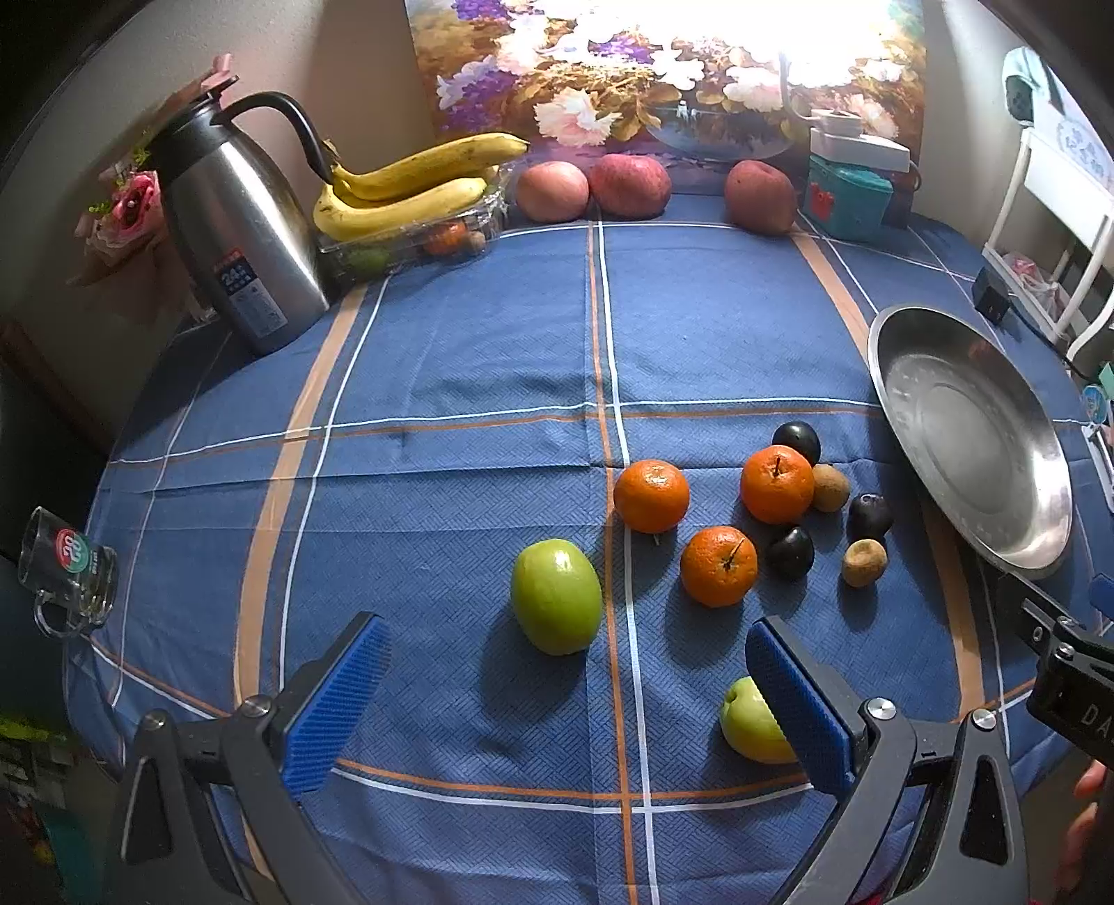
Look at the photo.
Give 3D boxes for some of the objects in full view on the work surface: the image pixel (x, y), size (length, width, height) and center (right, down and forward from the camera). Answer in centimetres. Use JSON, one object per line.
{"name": "black round fruit", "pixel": [791, 555], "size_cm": [2.2, 2.2, 1.8], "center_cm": [11.4, 5.0, 18.2]}
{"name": "black round fruit", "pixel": [870, 516], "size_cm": [2.4, 2.3, 1.7], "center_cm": [16.9, 3.2, 18.6]}

